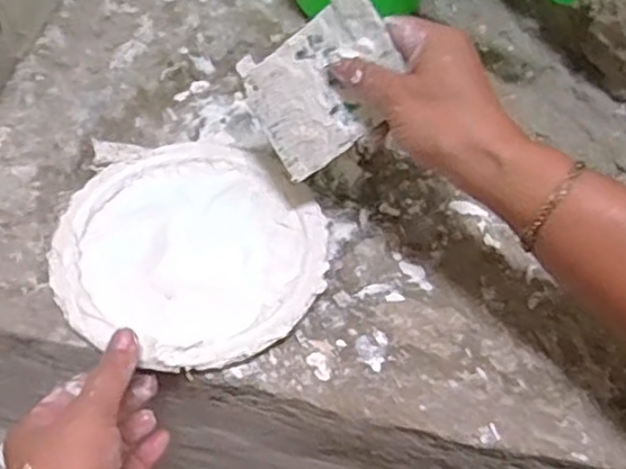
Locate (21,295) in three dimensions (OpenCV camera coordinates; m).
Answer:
(-0.184, 0.038, 0.453)

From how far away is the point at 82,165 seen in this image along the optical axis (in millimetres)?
521

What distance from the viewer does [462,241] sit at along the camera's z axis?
1.617 ft

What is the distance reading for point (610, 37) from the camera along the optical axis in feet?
1.65

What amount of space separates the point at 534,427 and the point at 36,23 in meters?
0.49

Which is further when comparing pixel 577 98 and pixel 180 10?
pixel 180 10

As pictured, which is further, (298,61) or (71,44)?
(71,44)

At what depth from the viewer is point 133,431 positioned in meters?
0.43

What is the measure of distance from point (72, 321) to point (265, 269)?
123mm

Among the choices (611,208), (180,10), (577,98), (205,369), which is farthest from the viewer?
(180,10)

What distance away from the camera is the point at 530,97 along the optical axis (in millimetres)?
570

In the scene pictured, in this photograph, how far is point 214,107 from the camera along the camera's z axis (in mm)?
560

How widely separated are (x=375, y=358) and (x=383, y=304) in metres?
0.04

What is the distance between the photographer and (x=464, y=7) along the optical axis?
621 mm

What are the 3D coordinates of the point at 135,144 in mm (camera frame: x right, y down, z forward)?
(-135, -70, 538)

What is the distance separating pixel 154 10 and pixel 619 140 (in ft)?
1.33

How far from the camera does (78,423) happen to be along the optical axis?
35.5 cm

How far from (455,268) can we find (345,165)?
0.382 feet

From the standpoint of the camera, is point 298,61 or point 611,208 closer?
point 611,208

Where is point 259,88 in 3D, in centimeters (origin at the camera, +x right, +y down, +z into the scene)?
(-3.5, -9.6, 45.7)

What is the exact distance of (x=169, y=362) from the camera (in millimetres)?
419

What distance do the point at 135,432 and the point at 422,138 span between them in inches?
9.50

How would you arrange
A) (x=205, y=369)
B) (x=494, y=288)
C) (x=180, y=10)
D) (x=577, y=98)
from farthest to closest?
(x=180, y=10), (x=577, y=98), (x=494, y=288), (x=205, y=369)
